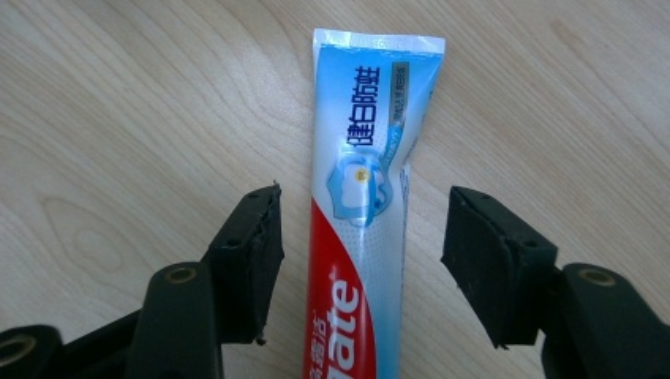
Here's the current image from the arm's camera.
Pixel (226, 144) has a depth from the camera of 15.6 centimeters.
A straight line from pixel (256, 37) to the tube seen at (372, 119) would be 7.1 centimeters long.
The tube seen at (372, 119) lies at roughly 13.8 centimeters from the camera.
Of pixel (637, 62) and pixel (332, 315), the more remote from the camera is pixel (637, 62).
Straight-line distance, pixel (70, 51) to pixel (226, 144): 8.3 centimeters.
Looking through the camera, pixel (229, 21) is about 16.0 centimeters away.
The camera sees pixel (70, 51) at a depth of 15.5 centimeters.
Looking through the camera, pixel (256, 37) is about 16.0 centimeters away.
